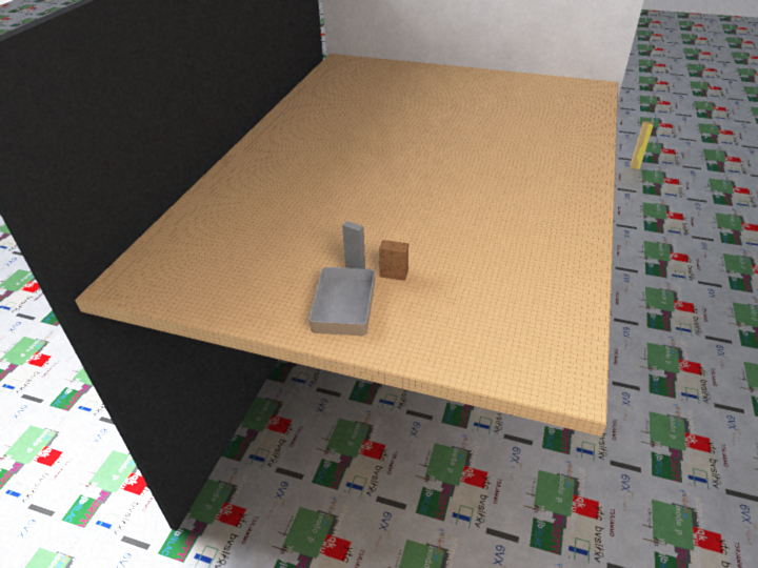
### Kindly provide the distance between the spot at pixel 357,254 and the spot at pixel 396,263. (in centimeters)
approx. 6.5 centimetres

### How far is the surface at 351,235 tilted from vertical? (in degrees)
approx. 0°

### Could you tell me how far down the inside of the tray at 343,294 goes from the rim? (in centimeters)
approx. 2.3 centimetres

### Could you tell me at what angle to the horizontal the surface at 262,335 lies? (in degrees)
approx. 0°

